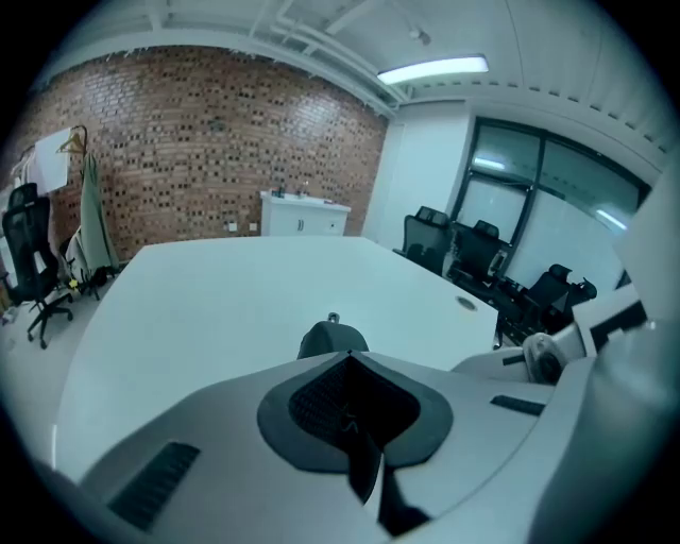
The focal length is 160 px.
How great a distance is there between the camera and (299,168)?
1790mm

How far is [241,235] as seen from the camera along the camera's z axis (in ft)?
5.726

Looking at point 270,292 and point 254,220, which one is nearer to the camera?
point 270,292

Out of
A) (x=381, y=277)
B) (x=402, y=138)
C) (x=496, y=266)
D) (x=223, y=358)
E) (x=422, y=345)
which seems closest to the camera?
(x=223, y=358)

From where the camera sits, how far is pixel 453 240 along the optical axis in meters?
2.074

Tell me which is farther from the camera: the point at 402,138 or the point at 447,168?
the point at 402,138

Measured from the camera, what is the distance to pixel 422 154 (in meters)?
1.897

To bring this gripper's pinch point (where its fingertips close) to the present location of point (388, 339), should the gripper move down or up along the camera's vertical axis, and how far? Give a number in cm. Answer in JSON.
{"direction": "down", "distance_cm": 4.9}

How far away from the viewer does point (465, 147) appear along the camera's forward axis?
4.925ft

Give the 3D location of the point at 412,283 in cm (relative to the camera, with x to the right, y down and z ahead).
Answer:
(17.7, 2.9, 41.7)

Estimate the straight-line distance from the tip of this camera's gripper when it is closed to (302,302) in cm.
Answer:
17.2

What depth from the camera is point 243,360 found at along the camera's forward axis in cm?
15.1

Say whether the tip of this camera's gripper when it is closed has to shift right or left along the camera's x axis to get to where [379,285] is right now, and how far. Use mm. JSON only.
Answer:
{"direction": "right", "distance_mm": 68}

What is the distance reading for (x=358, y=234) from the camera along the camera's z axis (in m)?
3.006

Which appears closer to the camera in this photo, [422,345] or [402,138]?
[422,345]

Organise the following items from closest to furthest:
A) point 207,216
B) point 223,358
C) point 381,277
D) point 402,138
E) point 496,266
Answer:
point 223,358, point 381,277, point 207,216, point 496,266, point 402,138

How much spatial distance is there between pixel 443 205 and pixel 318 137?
1868mm

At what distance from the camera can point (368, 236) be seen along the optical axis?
2.936m

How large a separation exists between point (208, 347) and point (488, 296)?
2.099m

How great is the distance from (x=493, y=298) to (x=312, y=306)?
2125mm

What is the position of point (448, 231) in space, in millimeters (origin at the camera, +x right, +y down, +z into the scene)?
(1011, -412, 1423)

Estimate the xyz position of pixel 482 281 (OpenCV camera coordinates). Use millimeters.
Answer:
(1775, 114, 1742)

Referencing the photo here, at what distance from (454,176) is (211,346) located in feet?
8.327

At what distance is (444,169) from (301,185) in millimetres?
1921

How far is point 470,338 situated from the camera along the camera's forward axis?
0.257 m

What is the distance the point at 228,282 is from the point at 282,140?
2057 mm

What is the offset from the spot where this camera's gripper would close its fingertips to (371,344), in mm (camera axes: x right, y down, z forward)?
(26, 50, 106)
